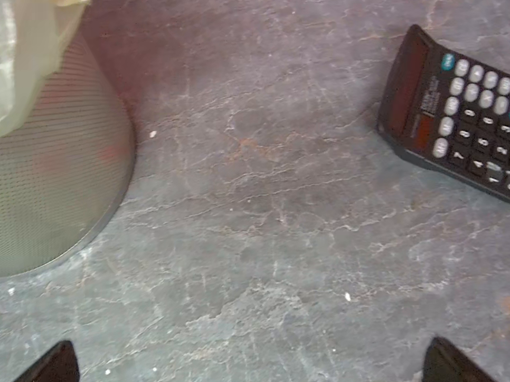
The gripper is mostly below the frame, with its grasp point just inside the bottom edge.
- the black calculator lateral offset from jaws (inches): 7.6 to the right
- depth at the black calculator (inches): 12.7
